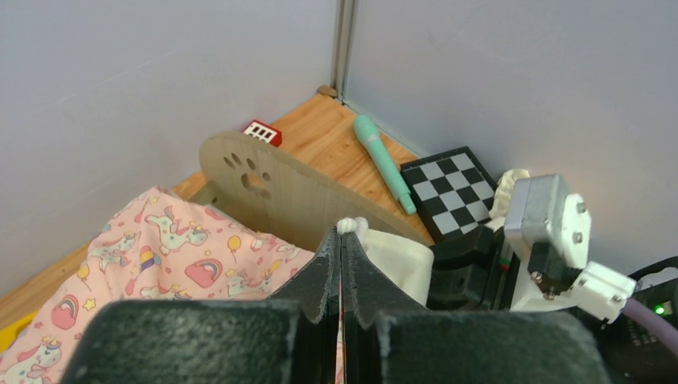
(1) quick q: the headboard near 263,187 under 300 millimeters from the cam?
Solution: nope
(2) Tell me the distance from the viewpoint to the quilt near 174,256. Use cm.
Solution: 38.8 centimeters
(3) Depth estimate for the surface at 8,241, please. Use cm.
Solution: 46.4 centimeters
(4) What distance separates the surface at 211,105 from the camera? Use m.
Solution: 0.596 meters
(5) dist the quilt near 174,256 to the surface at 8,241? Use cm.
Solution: 26.7 centimeters
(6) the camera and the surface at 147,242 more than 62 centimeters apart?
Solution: nope
